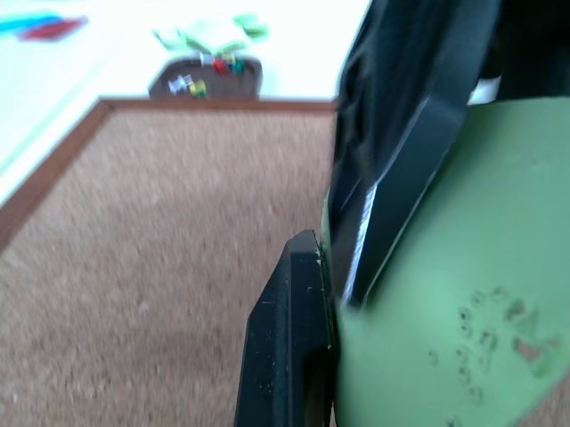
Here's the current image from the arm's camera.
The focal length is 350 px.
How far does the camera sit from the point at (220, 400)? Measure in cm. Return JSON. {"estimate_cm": 12}
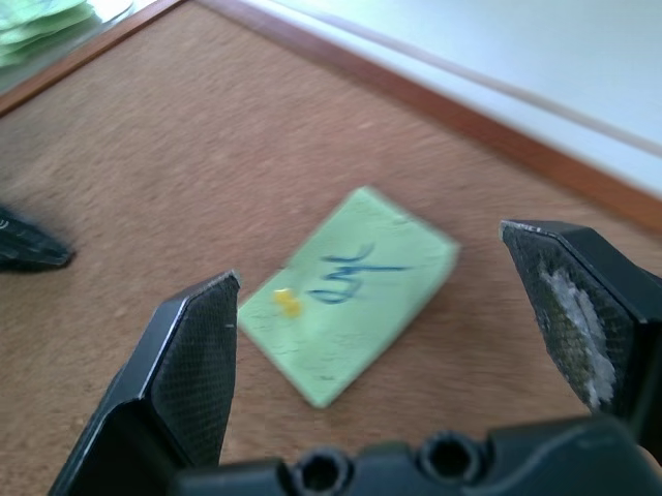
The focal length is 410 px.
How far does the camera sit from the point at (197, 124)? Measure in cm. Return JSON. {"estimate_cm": 22}
